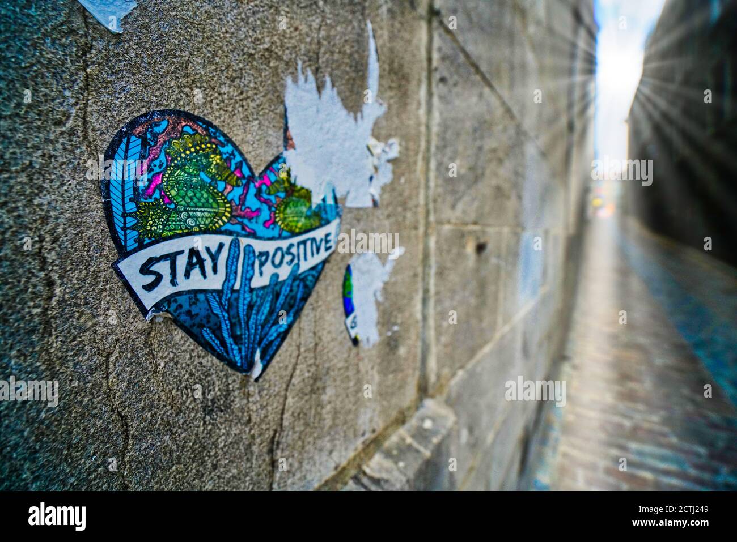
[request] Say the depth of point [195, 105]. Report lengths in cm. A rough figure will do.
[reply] Depth: 12 centimetres.
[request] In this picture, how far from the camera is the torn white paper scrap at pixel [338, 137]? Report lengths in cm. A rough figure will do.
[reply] The torn white paper scrap at pixel [338, 137] sits about 18 centimetres away.
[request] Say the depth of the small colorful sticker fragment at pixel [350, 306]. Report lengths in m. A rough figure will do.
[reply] About 0.19 metres.
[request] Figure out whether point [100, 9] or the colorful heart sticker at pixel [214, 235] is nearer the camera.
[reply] point [100, 9]
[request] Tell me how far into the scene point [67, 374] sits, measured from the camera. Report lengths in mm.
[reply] Its depth is about 104 millimetres.
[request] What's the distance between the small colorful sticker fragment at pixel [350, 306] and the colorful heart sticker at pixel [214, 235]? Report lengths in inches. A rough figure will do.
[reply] Best guess: 3 inches.
